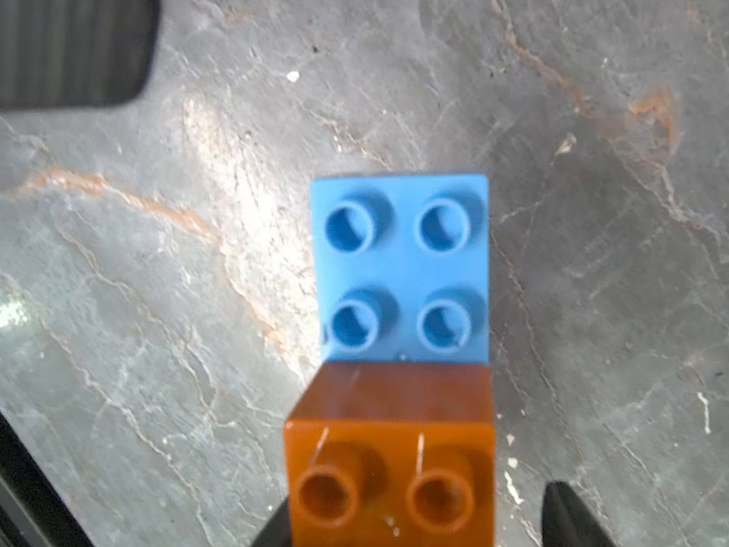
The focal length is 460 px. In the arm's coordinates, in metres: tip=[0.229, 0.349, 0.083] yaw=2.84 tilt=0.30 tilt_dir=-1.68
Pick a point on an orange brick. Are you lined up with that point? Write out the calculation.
Orange brick: pixel (389, 474)
Spot straight below the gripper: (432, 507)
Offset right in the picture ≈ -0.006 m
Offset up in the picture ≈ 0.022 m
Picture right, in the arm's axes = (cos(yaw), sin(yaw)) = (cos(2.84), sin(2.84)) = (-0.955, 0.297)
Picture up, in the arm's axes = (-sin(yaw), cos(yaw)) = (-0.297, -0.955)
Move = offset right * picture right + offset up * picture up = -0.006 * (-0.955, 0.297) + 0.022 * (-0.297, -0.955) = (-0.001, -0.023) m
New position = tip + move = (0.229, 0.349) + (-0.001, -0.023) = (0.228, 0.326) m
Length of the move = sqrt((-0.001)^2 + (-0.023)^2) = 0.023 m
Lined up (within 0.02 m)? 0.023 >= 0.02, so no
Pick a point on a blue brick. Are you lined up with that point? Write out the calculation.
Blue brick: pixel (400, 269)
Spot straight below the gripper: (432, 507)
Offset right in the picture ≈ -0.006 m
Offset up in the picture ≈ 0.047 m
Picture right, in the arm's axes = (cos(yaw), sin(yaw)) = (cos(2.84), sin(2.84)) = (-0.955, 0.297)
Picture up, in the arm's axes = (-sin(yaw), cos(yaw)) = (-0.297, -0.955)
Move = offset right * picture right + offset up * picture up = -0.006 * (-0.955, 0.297) + 0.047 * (-0.297, -0.955) = (-0.008, -0.047) m
New position = tip + move = (0.229, 0.349) + (-0.008, -0.047) = (0.221, 0.302) m
Length of the move = sqrt((-0.008)^2 + (-0.047)^2) = 0.048 m
Lined up (within 0.02 m)? 0.048 >= 0.02, so no
